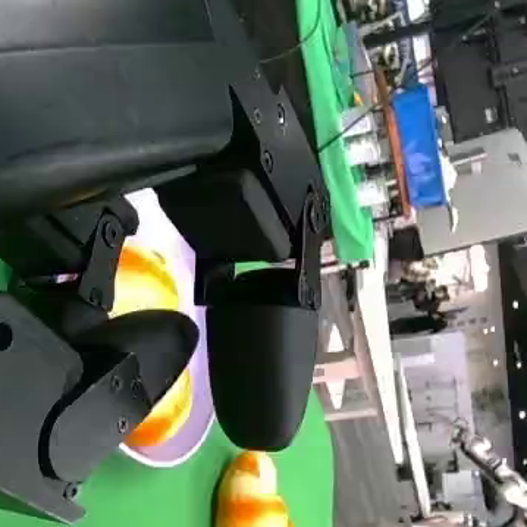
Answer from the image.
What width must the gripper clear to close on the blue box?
7.0 centimetres

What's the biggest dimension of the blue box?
25.8 centimetres

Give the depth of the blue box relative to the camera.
115.6 centimetres

